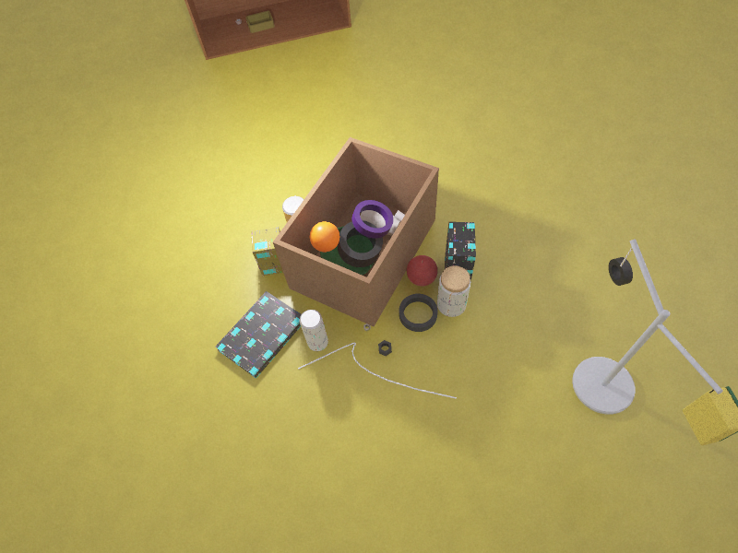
1. I want to know how far the can at pixel (314, 330) is from the camera. No need to be exact.
1.3 m
2. I want to know how far the sponge at pixel (713, 416) is from the camera. No need to be exact.
0.9 m
3. I want to know how far the jar at pixel (453, 290) is from the camera. No need to be exact.
1.3 m
